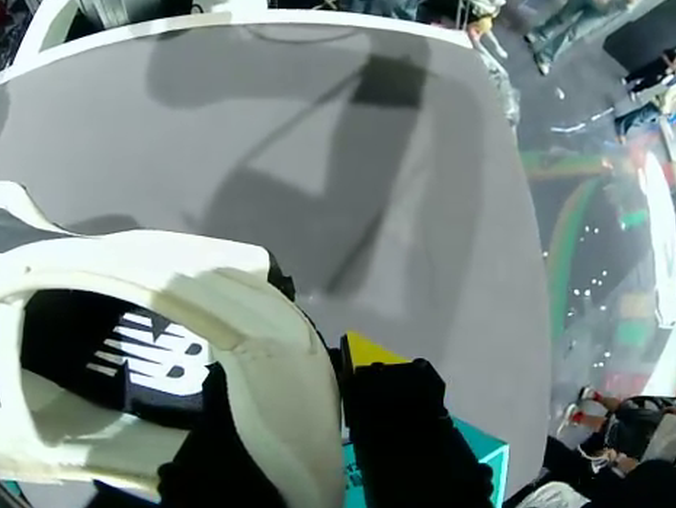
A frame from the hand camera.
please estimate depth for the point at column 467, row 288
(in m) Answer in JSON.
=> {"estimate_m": 0.423}
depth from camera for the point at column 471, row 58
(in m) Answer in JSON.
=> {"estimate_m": 0.490}
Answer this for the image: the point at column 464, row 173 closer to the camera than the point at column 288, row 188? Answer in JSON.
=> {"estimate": false}
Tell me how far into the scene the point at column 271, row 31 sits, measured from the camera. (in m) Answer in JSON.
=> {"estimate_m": 0.372}
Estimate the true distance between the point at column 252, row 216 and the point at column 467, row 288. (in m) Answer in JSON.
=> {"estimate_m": 0.314}
